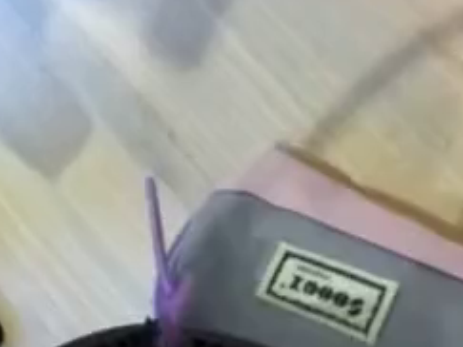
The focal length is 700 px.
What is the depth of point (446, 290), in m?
0.216
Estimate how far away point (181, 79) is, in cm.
27.9
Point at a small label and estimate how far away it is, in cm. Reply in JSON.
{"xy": [315, 286], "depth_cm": 22.8}
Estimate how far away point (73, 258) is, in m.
0.335
